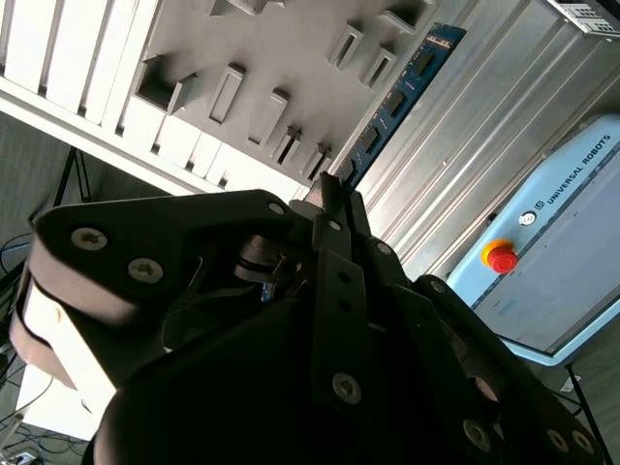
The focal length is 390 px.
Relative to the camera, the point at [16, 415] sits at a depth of 186.3 centimetres.
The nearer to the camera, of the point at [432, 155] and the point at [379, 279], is the point at [379, 279].
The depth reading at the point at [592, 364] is 181.3 centimetres.
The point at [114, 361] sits 6.8 centimetres from the camera.
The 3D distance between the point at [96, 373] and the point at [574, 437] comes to 10.2 centimetres.
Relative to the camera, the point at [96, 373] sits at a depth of 6.8 centimetres.
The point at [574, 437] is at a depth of 8.6 centimetres.
